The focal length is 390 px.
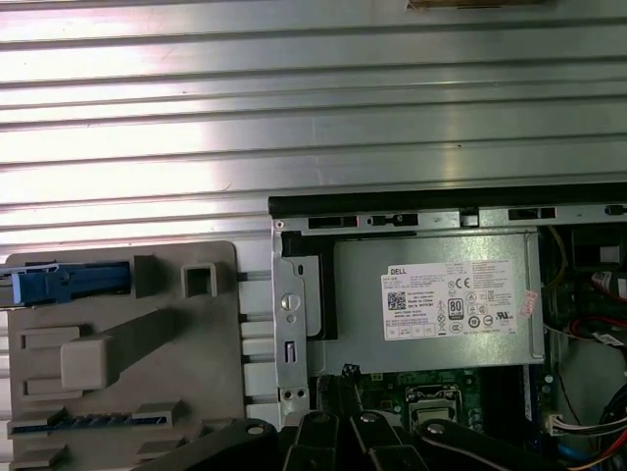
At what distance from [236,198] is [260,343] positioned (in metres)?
0.14

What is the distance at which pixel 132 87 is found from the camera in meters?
0.38

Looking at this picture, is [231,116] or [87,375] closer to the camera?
[87,375]

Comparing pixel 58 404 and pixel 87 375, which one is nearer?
pixel 87 375

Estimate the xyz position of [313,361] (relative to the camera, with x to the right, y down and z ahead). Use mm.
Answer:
(0, 68, 218)

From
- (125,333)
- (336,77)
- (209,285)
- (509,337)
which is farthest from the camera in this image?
(336,77)

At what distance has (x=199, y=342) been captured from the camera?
369mm

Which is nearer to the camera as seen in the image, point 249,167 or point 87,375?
point 87,375

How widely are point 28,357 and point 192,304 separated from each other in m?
0.16

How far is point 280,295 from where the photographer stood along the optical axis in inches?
8.14

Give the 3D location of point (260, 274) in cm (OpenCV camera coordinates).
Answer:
(-5.2, 3.3, 37.8)

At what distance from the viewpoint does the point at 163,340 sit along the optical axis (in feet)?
1.14

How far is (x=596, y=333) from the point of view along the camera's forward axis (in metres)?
0.30

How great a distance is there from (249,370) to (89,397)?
0.500 feet

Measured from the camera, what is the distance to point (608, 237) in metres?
0.23

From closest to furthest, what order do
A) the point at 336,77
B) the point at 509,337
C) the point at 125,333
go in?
the point at 509,337
the point at 125,333
the point at 336,77

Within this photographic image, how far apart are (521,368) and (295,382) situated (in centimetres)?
24.8

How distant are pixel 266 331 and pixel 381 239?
0.646 feet

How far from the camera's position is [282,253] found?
8.21 inches

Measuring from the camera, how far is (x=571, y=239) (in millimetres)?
226

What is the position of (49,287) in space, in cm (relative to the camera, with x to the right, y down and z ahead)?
(-15.7, 2.9, 22.8)

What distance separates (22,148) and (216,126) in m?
0.19

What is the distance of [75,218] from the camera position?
0.38 meters
